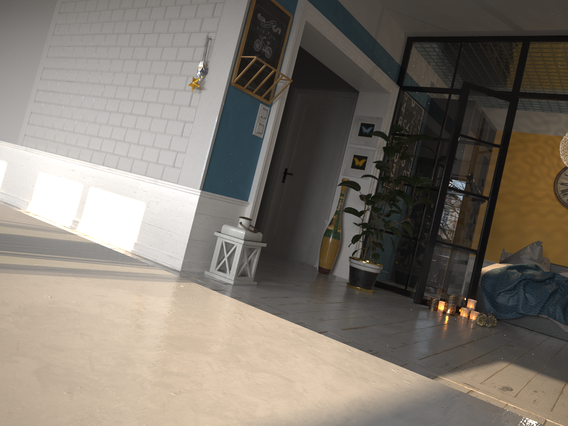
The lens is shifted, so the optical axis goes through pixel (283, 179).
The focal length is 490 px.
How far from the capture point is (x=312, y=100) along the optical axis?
22.4 ft

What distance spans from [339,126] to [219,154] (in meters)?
3.17

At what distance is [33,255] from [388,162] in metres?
5.57

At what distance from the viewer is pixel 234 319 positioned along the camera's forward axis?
387 millimetres

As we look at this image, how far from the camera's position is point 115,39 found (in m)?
4.47

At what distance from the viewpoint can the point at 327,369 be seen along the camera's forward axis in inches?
12.4

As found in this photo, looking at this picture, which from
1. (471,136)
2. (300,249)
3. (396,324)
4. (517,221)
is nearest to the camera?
(396,324)

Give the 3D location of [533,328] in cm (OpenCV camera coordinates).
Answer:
(259, 154, 510)

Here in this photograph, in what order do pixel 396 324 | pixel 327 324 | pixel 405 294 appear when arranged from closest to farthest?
pixel 327 324, pixel 396 324, pixel 405 294

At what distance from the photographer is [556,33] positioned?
4.98 m

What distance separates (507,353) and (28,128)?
4.81 metres

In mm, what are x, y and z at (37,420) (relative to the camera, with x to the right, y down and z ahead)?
(-87, 85, 174)

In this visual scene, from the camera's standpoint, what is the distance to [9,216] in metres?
0.63

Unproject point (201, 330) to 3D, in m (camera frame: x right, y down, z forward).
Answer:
(-0.06, 0.10, 0.33)

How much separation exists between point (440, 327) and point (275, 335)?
12.6 feet

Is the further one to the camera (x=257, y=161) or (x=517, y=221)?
(x=517, y=221)

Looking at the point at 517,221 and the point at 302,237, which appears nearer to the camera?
the point at 302,237

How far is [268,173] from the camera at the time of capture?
6879 millimetres

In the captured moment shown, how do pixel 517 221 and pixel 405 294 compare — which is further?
pixel 517 221

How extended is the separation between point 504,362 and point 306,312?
1.28 meters

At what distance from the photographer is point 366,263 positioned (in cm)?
487

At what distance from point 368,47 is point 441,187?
5.43 feet

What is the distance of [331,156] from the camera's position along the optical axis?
6.51m
